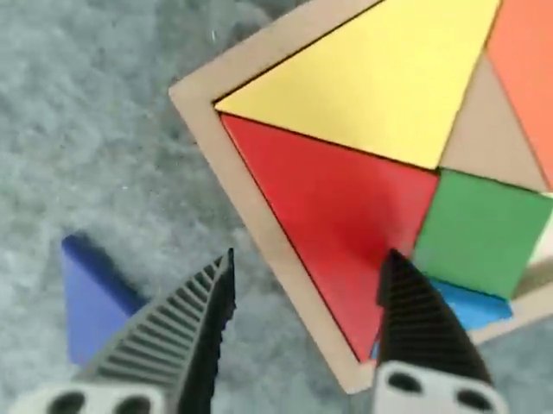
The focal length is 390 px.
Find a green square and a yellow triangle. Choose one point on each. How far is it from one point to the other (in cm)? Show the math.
Green square: pixel (482, 226), depth ~ 11.9 cm
Yellow triangle: pixel (377, 88), depth ~ 11.0 cm
Difference in the image plane ~ 5.2 cm
Depth difference = 11.9 - 11.0 = 0.9 cm
Straight-line distance = sqrt(difference in the image plane**2 + depth difference**2) = sqrt(5.2**2 + 0.9**2) = 5.3 cm
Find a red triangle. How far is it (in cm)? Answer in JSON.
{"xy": [346, 204], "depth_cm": 11.9}
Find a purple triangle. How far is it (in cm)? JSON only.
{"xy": [100, 304], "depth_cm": 13.6}
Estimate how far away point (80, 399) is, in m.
0.073
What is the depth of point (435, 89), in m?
0.109
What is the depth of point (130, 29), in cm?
11.8
